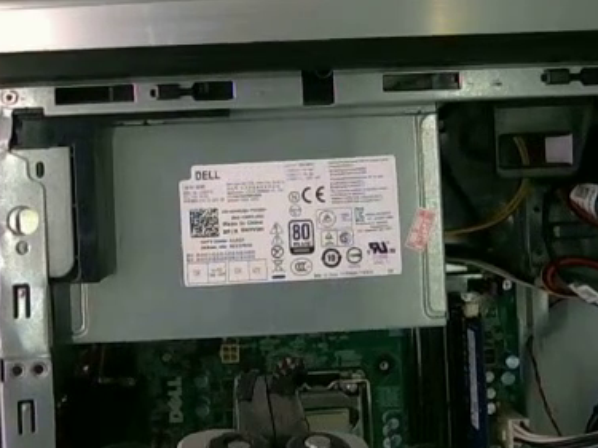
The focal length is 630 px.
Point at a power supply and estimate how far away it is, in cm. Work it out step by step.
Pixel: (260, 227)
Endpoints: (40, 215), (438, 196)
Apparent span = sqrt((438 - 40)**2 + (215 - 196)**2) = 398 px
Physical span ~ 13.7 cm
Depth = focal length * physical span / apparent span = 630 * 13.7 / 398 = 21.7 cm
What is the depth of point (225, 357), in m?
0.349
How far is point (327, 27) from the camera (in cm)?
38.3
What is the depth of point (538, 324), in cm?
36.8
